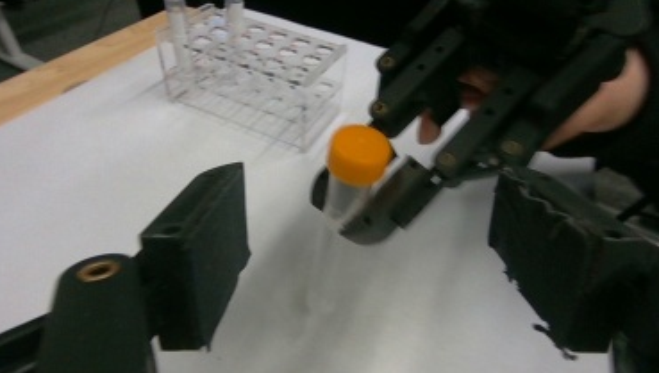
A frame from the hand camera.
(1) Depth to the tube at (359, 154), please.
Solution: About 12.9 centimetres.
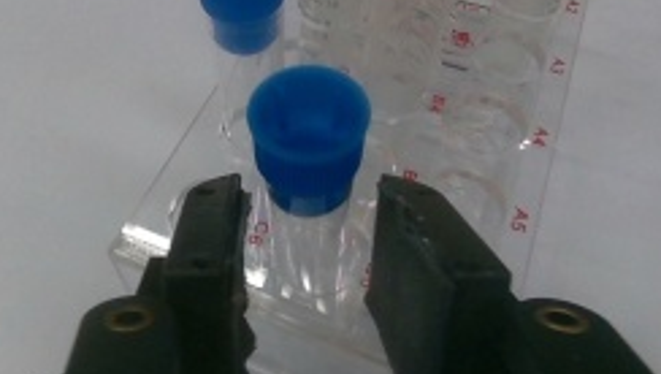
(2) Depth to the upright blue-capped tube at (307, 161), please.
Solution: About 6.9 centimetres.
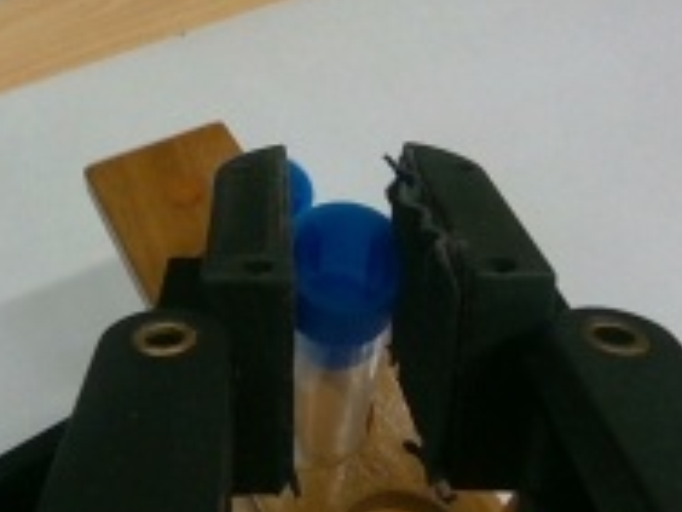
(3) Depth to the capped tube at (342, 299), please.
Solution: About 9.3 centimetres.
